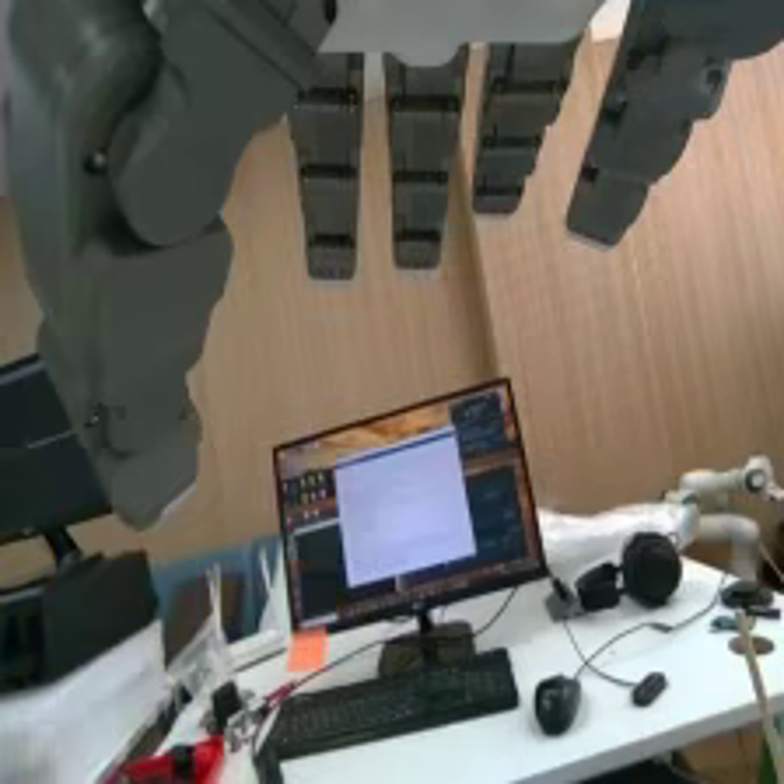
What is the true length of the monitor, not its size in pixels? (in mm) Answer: Approx. 520 mm
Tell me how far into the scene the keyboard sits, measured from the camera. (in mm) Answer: Approx. 806 mm
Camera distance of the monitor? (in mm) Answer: Approx. 998 mm
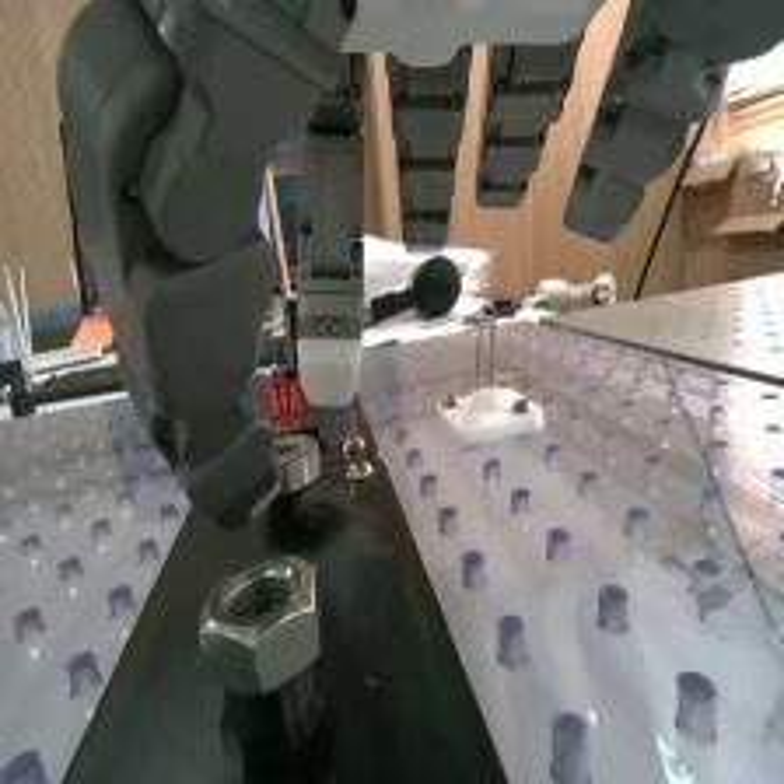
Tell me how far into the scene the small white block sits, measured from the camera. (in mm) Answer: Approx. 206 mm
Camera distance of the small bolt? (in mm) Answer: Approx. 177 mm
